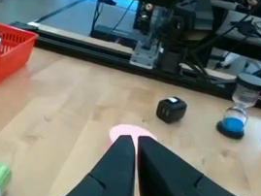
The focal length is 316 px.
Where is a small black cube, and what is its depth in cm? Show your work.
Pixel: (171, 110)
Edge pixels: (157, 105), (184, 114)
Size in the image = √((184 - 157)² + (114 - 105)²) = 28 px
Real size ≈ 4.6 cm
Distance = focal length · real size / size in the image = 316 · 4.6 / 28 = 51.9 cm
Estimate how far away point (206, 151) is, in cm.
45.9
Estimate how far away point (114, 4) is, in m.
1.185
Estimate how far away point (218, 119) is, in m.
0.565
